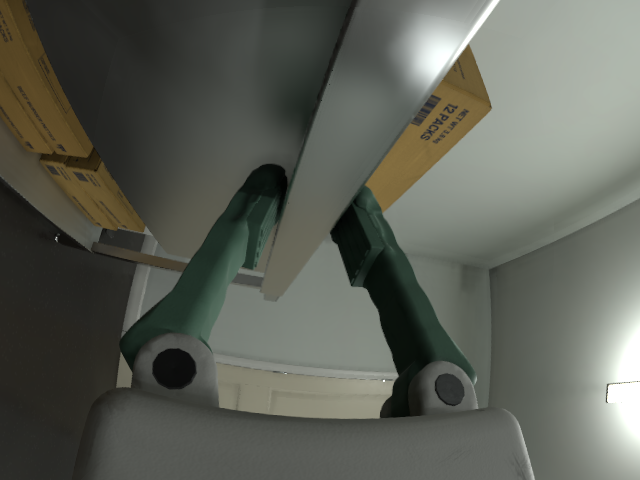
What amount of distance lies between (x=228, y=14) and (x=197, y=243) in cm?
23.6

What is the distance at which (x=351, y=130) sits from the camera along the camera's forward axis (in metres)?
0.071

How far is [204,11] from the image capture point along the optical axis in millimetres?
68

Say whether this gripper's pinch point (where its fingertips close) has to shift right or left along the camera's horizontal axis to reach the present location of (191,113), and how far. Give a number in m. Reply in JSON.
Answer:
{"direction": "left", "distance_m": 0.051}

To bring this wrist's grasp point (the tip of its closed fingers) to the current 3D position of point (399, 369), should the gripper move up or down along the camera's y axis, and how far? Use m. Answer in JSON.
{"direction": "down", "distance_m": 0.058}

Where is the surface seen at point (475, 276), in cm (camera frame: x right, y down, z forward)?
(135.4, 31.8, 234.1)

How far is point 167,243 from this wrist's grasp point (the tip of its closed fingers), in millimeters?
220

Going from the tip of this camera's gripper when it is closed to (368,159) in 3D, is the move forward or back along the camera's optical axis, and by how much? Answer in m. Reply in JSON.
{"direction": "back", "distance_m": 0.054}

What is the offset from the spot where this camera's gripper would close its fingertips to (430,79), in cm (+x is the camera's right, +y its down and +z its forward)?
(2.7, -1.6, -8.2)

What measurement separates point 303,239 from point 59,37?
0.146 metres

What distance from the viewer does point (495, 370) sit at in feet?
6.607

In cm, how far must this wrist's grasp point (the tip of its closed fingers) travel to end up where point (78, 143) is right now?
58.5

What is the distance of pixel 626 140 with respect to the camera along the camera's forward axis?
0.740 metres

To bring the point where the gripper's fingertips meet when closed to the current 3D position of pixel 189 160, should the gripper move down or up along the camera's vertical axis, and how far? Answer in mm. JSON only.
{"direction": "up", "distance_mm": 26}

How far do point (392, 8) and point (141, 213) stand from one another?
0.244 m

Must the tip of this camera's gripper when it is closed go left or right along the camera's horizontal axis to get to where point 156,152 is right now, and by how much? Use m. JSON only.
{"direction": "left", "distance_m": 0.084}

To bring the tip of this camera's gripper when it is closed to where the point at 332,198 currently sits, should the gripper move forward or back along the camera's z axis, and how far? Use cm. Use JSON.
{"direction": "back", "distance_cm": 3.1}

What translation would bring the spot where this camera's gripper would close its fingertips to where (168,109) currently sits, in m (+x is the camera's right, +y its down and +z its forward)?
(-0.061, -0.040, -0.025)

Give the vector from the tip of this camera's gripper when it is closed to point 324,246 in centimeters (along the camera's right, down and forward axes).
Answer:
(3.6, 6.3, 196.0)

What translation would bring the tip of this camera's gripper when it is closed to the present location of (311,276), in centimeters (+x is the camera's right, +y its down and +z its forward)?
(-5.3, 26.3, 186.2)
